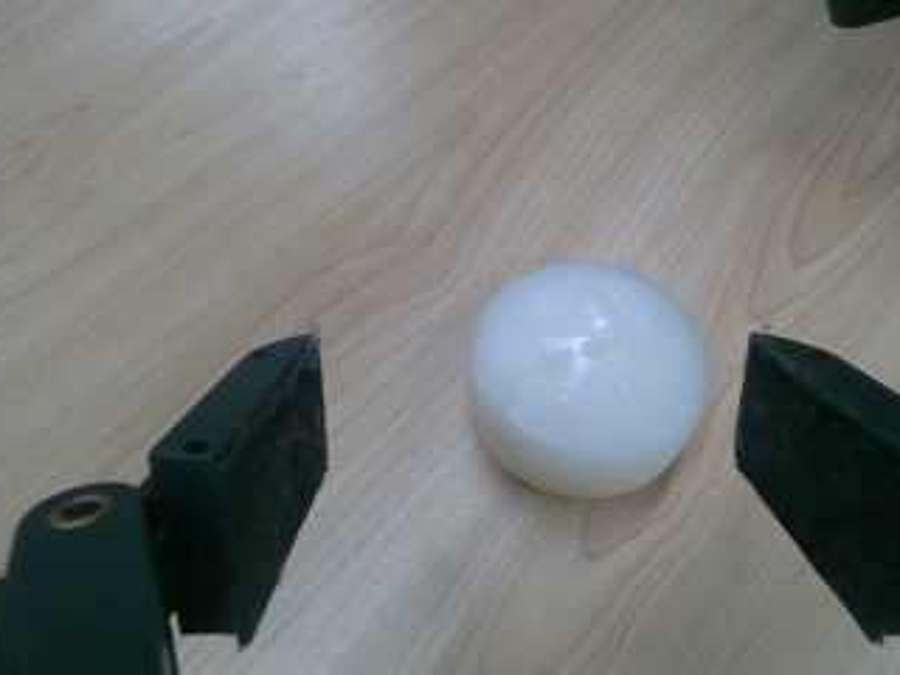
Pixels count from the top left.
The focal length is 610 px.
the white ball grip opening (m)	0.06
